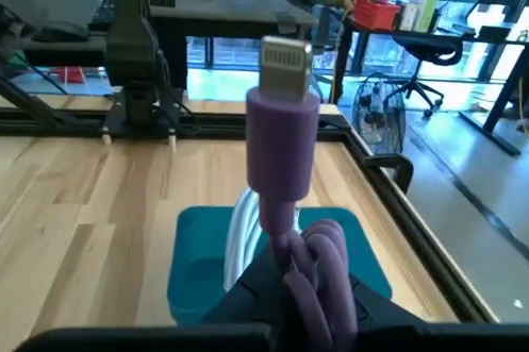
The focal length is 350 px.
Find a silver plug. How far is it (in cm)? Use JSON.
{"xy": [279, 47], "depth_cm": 7.1}
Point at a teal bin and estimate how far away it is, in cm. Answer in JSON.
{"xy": [196, 291], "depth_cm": 34.8}
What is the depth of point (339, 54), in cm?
250.6
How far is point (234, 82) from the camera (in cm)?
342.3
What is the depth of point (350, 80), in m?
3.341
